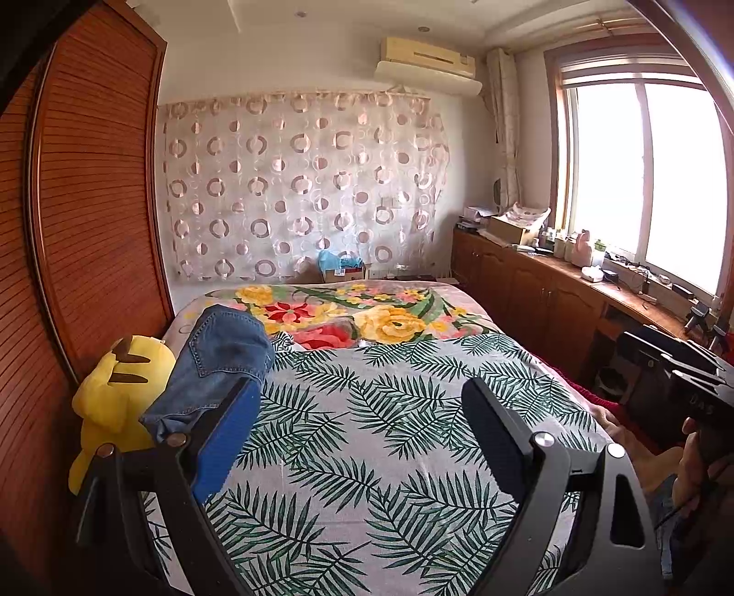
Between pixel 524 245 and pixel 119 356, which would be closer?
pixel 119 356

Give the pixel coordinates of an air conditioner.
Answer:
(427, 60)

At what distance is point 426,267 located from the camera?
2.189 metres

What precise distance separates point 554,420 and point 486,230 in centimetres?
173.3

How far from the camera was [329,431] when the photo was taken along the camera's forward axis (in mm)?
349

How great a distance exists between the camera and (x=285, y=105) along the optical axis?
1511mm

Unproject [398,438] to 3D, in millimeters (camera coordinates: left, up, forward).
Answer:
(-51, -169, 340)

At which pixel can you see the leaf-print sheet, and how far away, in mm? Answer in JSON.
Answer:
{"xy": [367, 459], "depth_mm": 311}

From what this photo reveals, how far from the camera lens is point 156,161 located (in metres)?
1.448

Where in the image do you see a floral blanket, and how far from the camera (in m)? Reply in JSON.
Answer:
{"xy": [367, 317], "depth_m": 1.138}

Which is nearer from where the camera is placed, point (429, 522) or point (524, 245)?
point (429, 522)

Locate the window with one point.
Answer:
[642, 174]

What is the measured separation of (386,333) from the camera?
3.377ft

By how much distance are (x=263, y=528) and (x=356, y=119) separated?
209.0cm

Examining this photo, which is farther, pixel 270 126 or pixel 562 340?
pixel 270 126

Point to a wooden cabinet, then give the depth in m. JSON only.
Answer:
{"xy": [528, 284], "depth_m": 1.433}

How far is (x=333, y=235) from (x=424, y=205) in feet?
2.327

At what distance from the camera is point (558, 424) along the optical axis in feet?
1.077

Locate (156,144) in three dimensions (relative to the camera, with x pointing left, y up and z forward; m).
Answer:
(1.460, 1.186, 1.392)

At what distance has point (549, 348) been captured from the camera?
4.240 ft

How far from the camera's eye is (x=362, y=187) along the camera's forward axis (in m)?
1.851

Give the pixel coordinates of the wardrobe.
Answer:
(92,184)

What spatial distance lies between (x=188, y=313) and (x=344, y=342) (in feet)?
2.218
